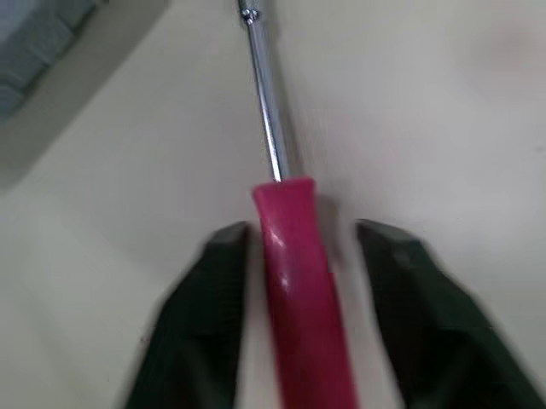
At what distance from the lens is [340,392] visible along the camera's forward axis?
79 millimetres

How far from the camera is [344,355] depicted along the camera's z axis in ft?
0.269

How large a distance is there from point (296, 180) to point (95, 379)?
0.076 meters

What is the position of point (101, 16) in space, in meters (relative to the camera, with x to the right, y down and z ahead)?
(-0.054, -0.058, 0.103)

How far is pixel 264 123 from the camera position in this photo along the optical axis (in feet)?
0.318

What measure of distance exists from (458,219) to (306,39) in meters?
0.068

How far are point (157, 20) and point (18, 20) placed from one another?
3.7 centimetres

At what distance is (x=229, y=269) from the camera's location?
75 mm

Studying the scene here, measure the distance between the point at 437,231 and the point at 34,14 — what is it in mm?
128

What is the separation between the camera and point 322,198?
3.85 inches

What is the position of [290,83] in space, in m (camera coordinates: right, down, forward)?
(0.005, -0.036, 0.099)

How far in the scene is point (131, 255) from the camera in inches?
3.80

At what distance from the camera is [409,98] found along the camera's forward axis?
0.098 metres

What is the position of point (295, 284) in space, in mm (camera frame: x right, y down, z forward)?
(5, 19, 82)

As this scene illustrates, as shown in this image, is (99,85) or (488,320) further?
(99,85)

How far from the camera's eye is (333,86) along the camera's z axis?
0.324 ft

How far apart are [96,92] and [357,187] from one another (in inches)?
3.28

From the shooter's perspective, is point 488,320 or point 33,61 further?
point 33,61

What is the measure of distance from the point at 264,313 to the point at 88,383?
5.1 cm

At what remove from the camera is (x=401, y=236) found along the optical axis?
8.0cm

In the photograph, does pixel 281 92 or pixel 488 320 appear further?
pixel 281 92
